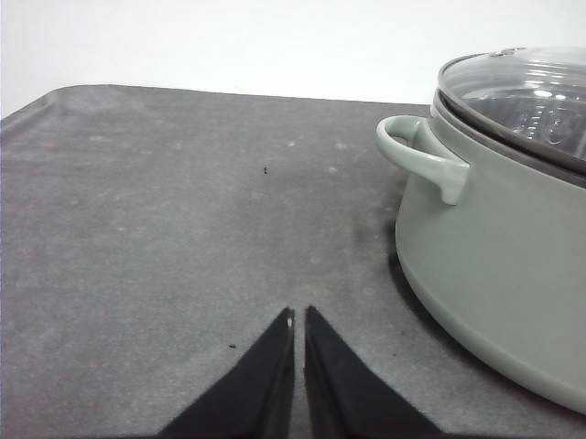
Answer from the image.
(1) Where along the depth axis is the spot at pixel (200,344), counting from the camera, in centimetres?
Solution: 26.3 centimetres
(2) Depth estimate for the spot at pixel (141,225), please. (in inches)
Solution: 14.5 inches
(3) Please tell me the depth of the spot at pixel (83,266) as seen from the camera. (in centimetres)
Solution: 31.7 centimetres
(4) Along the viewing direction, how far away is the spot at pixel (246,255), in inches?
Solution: 13.5 inches
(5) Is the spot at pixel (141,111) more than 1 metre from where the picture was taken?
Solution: No
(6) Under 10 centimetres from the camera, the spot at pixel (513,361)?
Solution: No
